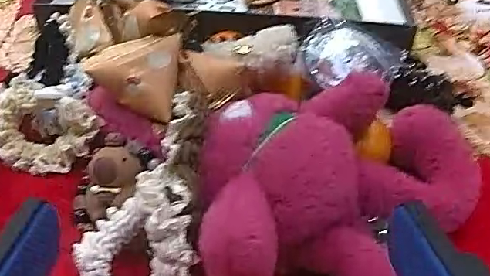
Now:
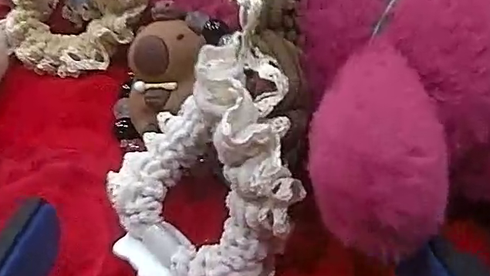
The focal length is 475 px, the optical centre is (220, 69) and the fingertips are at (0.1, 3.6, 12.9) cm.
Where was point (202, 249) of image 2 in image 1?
out of view
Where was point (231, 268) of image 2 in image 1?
out of view
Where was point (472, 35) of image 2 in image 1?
[303, 173]
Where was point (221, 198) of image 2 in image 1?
[147, 262]
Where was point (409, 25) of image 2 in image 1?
[264, 165]
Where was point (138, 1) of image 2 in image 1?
[93, 127]
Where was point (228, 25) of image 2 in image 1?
[154, 152]
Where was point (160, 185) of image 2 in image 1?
[108, 253]
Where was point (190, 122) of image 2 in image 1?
[129, 215]
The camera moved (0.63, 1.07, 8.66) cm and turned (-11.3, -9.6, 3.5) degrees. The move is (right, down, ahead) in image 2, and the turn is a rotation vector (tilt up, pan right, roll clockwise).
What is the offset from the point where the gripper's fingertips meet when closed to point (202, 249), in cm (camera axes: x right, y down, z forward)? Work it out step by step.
Same point in image 1: out of view, so can't triangulate
Depth by eye ≈ 12.6 cm
Right of the camera ≈ -0.5 cm
Down from the camera ≈ 5.0 cm
Offset = (right, down, depth) − fingertips = (-0.5, 5.0, 12.6) − (0.1, 3.6, 12.9) = (-0.6, 1.4, -0.3) cm
Would closing now pinch that exact spot? maybe
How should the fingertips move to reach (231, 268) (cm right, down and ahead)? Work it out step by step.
Same point in image 1: out of view, so can't triangulate
Depth by eye ≈ 12.0 cm
Right of the camera ≈ 0.3 cm
Down from the camera ≈ 5.3 cm
Offset = (right, down, depth) − fingertips = (0.3, 5.3, 12.0) − (0.1, 3.6, 12.9) = (0.2, 1.7, -0.9) cm
Would closing now pinch that exact spot? maybe
